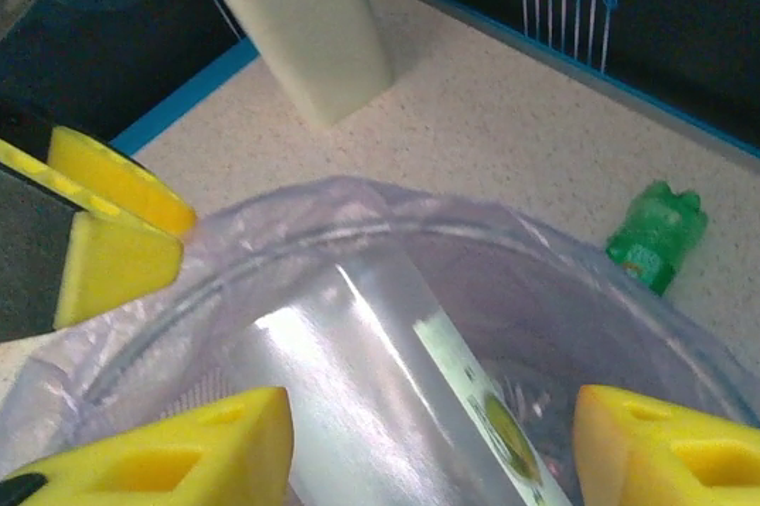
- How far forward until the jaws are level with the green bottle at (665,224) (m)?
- 0.317 m
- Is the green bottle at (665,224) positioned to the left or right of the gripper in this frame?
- right
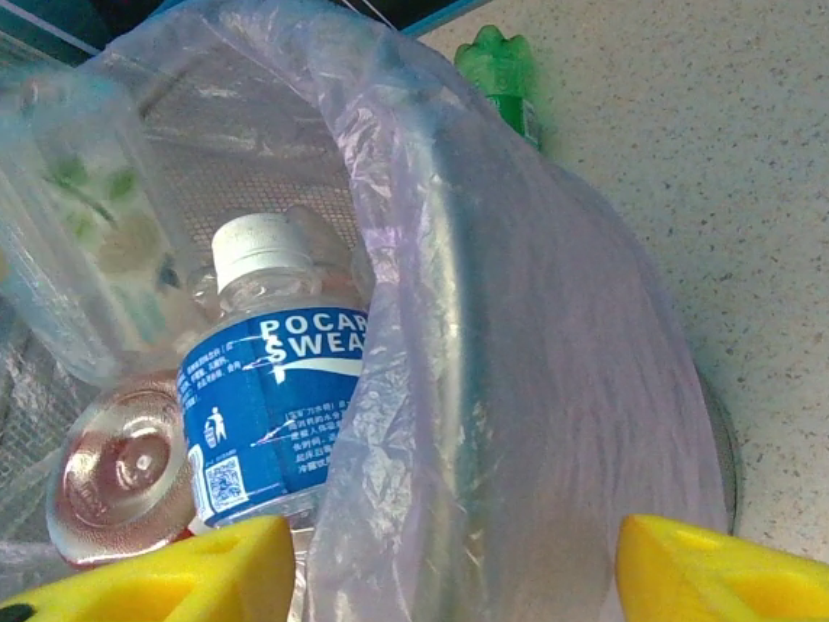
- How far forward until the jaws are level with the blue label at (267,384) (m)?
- 0.052 m
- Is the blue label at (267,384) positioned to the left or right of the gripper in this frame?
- left
